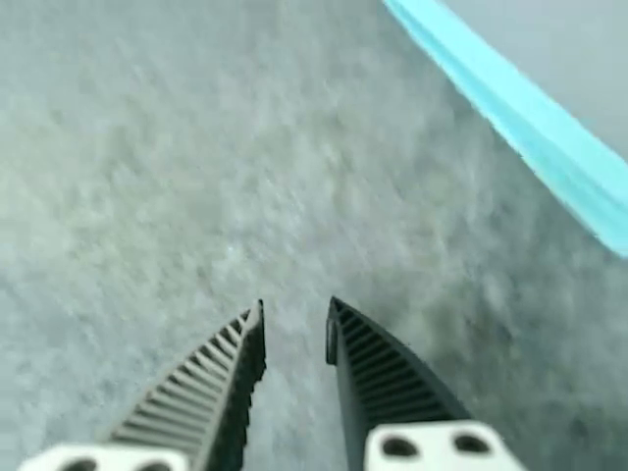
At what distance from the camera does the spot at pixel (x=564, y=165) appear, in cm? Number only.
15.5
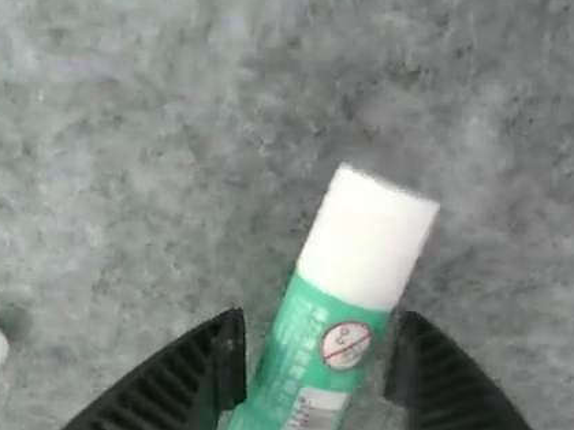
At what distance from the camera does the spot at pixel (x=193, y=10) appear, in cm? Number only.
11.9
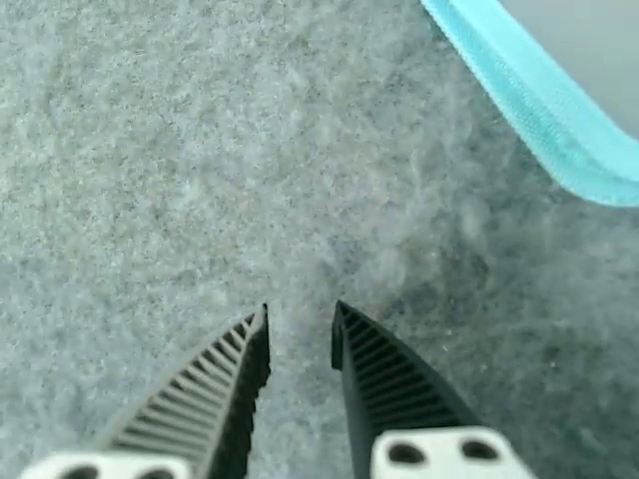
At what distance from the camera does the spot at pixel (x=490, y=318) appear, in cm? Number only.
13.8
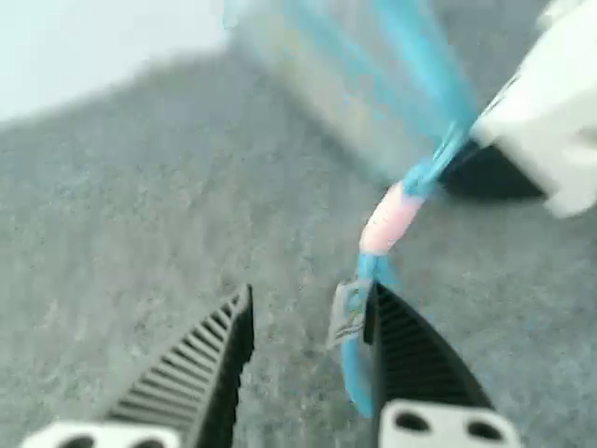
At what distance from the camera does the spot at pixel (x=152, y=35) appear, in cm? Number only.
41.7
